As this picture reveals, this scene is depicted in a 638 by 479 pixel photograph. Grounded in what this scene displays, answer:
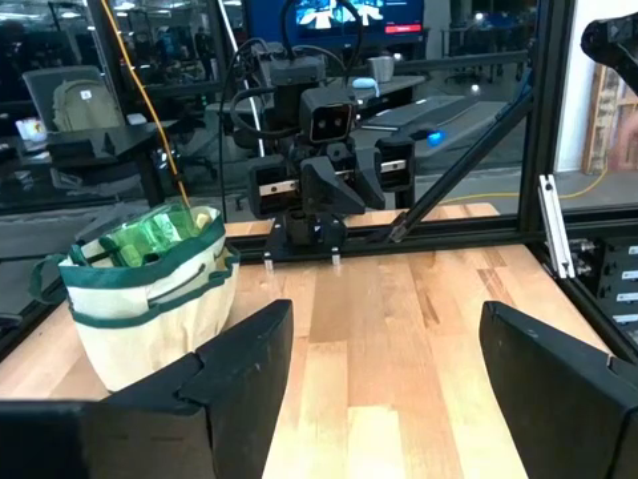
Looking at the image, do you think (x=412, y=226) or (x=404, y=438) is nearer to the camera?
(x=404, y=438)

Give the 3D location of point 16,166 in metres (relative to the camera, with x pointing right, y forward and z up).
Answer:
(-1.342, 1.986, 0.322)

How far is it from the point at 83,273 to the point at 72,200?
3.563m

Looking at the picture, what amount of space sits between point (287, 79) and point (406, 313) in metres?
0.318

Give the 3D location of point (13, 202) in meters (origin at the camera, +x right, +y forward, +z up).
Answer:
(-2.448, 3.591, 0.293)

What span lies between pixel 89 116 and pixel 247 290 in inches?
109.48

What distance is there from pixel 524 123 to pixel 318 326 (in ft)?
1.514

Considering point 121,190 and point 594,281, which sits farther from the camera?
point 121,190

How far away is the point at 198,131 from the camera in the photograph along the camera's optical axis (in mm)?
3308

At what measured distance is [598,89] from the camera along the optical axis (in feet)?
10.083

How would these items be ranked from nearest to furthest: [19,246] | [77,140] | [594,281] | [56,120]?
1. [594,281]
2. [77,140]
3. [56,120]
4. [19,246]

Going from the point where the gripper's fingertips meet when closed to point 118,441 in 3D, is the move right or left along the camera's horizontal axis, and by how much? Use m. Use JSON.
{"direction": "left", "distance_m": 0.035}

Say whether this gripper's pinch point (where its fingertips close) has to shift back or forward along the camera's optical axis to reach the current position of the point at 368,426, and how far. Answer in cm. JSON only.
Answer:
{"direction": "forward", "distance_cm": 29.4}

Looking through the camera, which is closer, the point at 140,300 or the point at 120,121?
the point at 140,300

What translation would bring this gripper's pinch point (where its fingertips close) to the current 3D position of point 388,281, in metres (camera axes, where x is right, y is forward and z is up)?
(0.086, 0.516, -0.041)

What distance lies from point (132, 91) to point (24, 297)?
5.180 ft

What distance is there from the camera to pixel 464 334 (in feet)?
1.646

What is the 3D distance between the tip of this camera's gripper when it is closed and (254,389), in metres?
0.042

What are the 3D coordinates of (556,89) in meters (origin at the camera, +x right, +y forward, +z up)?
(0.322, 0.564, 0.203)

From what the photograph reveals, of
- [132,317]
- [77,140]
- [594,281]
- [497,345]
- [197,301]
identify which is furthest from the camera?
[77,140]

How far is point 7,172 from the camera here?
198.7cm

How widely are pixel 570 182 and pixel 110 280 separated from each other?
3.445 metres

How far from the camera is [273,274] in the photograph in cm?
68.1

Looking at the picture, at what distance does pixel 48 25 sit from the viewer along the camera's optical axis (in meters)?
3.287

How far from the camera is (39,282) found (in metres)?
0.452

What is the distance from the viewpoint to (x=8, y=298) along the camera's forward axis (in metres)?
2.432

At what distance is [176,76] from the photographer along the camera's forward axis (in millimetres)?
3250
